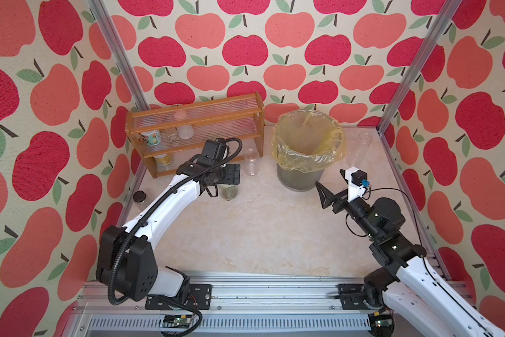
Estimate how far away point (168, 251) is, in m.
0.838
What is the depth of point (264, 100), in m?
1.149
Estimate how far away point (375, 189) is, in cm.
61.6
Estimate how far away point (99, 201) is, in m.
0.844
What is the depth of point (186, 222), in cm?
91.6
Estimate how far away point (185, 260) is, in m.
0.831
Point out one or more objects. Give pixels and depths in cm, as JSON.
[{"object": "clear jar with mung beans", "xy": [251, 155], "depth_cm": 99.3}, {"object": "small glass jar on shelf", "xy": [174, 140], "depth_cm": 96.4}, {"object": "white bottle on shelf", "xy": [185, 131], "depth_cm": 97.1}, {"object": "yellow container lower shelf", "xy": [165, 159], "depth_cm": 103.4}, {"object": "wooden spice rack shelf", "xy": [155, 135], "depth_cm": 93.0}]
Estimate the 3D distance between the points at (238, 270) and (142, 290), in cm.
42.7
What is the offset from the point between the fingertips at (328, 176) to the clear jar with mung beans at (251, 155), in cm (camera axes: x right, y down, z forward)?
-23.9, -5.8, 25.8
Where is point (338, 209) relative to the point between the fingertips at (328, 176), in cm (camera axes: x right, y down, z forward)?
0.8, 8.5, -6.5
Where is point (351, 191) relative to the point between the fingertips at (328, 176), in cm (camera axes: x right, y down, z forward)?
2.9, 2.7, -10.3
